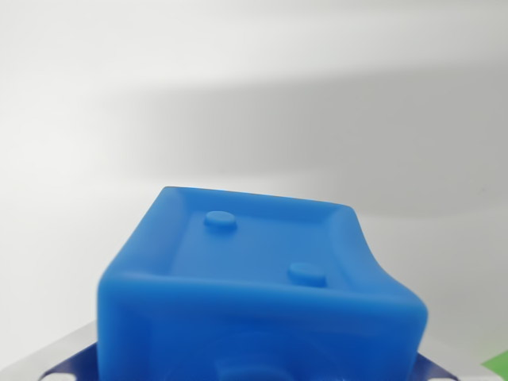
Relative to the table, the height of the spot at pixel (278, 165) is zero centimetres.
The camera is twenty centimetres above the table.
